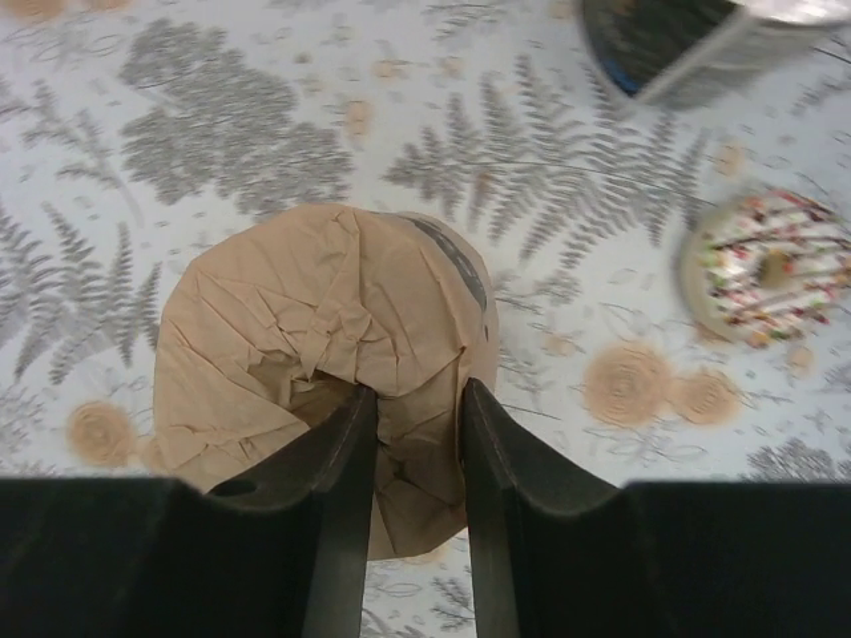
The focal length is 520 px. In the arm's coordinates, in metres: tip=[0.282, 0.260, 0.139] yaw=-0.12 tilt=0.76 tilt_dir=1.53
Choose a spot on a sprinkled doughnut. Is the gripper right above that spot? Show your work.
Sprinkled doughnut: at (766, 259)
Going straight down, the gripper lands at: (421, 392)
Offset right in the picture ≈ 0.146 m
Offset up in the picture ≈ 0.040 m
Picture right, in the arm's axes = (cos(yaw), sin(yaw)) = (cos(-0.12), sin(-0.12)) = (0.993, -0.120)
Picture up, in the arm's axes = (-sin(yaw), cos(yaw)) = (0.120, 0.993)
Move = offset right * picture right + offset up * picture up = 0.146 * (0.993, -0.120) + 0.040 * (0.120, 0.993) = (0.150, 0.022) m
New position = tip + move = (0.282, 0.260) + (0.150, 0.022) = (0.432, 0.282) m
Length of the move = sqrt(0.150^2 + 0.022^2) = 0.152 m
Lined up (within 0.02 m)? 0.152 >= 0.02, so no
